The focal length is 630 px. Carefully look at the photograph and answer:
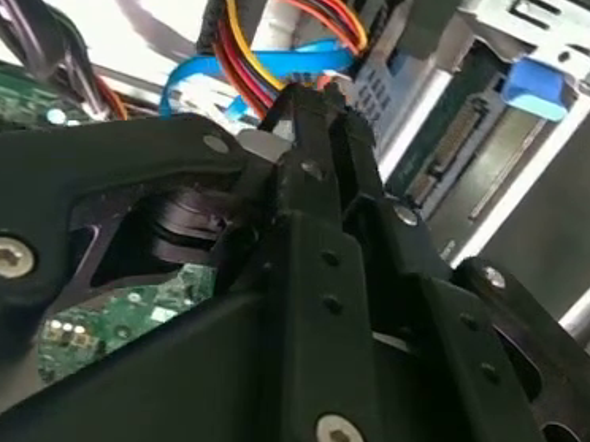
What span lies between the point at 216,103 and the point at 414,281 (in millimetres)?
181

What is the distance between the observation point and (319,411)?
6.6 centimetres

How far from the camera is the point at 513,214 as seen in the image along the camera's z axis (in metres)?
0.280

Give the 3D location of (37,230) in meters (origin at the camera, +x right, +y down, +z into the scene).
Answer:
(-0.031, 0.001, 0.074)

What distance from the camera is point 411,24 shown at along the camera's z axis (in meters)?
0.137

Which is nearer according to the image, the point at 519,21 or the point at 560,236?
the point at 519,21

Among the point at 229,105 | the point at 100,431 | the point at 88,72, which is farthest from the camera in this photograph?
the point at 229,105

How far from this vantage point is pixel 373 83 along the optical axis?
0.700 feet

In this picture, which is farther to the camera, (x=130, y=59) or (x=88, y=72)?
(x=130, y=59)

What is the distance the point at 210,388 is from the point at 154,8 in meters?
0.261

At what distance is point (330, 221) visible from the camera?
0.353 feet

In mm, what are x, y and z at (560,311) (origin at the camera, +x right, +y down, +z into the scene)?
(88, 30, 214)

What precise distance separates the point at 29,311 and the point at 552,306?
7.65 inches

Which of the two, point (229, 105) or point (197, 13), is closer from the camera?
point (229, 105)

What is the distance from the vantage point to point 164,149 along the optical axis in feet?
0.335

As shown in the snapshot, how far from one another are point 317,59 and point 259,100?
0.056 meters

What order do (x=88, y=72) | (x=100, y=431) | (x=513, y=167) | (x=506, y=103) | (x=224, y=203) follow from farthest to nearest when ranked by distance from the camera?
(x=88, y=72)
(x=513, y=167)
(x=506, y=103)
(x=224, y=203)
(x=100, y=431)

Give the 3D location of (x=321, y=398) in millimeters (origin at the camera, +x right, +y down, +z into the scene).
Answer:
(3, 19, 68)

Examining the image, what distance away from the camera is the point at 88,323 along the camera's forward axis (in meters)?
0.397

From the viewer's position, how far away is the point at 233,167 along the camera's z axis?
4.46 inches

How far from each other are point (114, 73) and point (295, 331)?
269 mm

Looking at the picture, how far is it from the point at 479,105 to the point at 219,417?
0.438 ft

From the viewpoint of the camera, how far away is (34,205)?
7.7 cm
